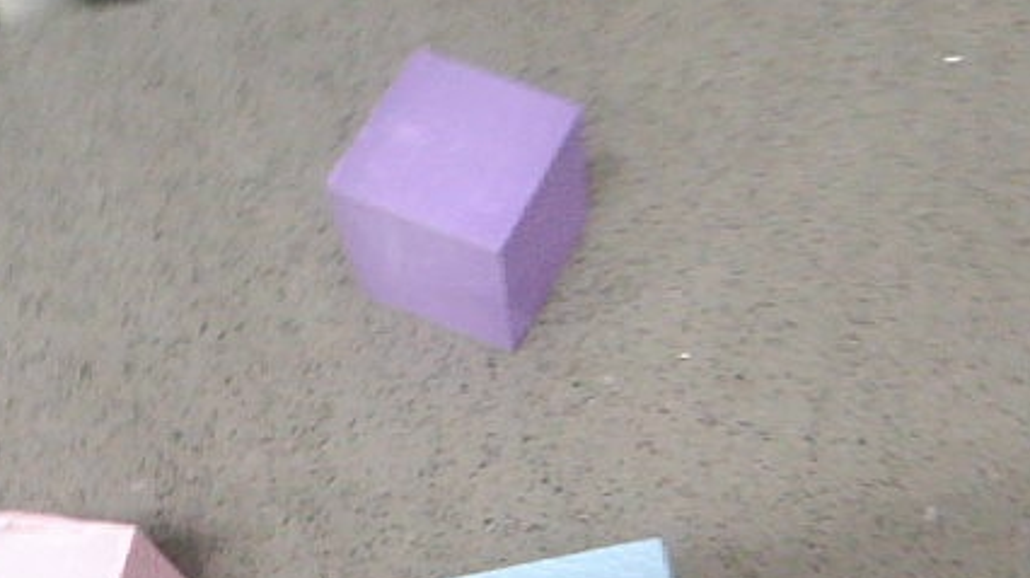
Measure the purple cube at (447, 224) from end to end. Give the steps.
Real size ≈ 8.1 cm
Edges: (414, 312), (502, 79)
Apparent size = √((502 − 414)² + (312 − 79)²) = 249 px
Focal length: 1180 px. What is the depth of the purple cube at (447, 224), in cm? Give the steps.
Depth = focal length × real size ÷ apparent size = 1180 × 8.1 ÷ 249 = 38.4 cm
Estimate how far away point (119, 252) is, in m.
0.42
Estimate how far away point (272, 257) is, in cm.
41.6
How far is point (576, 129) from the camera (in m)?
0.37
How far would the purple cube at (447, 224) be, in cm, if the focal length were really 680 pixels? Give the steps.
Depth = focal length × real size ÷ apparent size = 680 × 8.1 ÷ 249 = 22.1 cm
